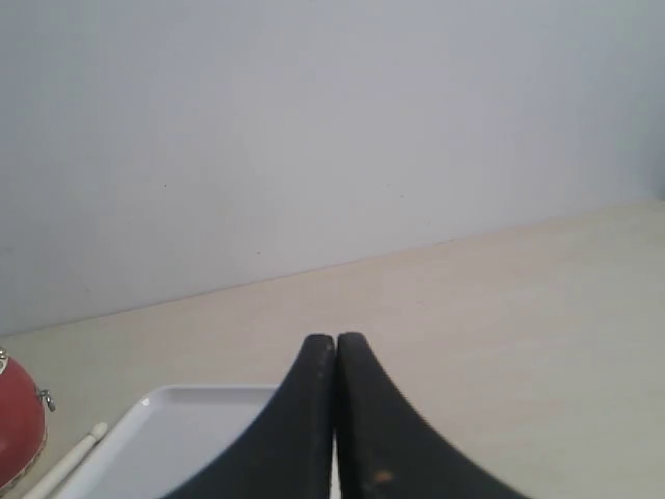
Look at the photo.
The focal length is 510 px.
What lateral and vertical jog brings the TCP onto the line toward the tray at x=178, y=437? The alignment correction needed for the tray at x=178, y=437 in the gripper's frame is 13.0 cm left and 24.9 cm down.
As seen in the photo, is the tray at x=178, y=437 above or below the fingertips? The tray at x=178, y=437 appears below the fingertips in the photo.
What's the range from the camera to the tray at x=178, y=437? The tray at x=178, y=437 is at a depth of 44.4 cm.
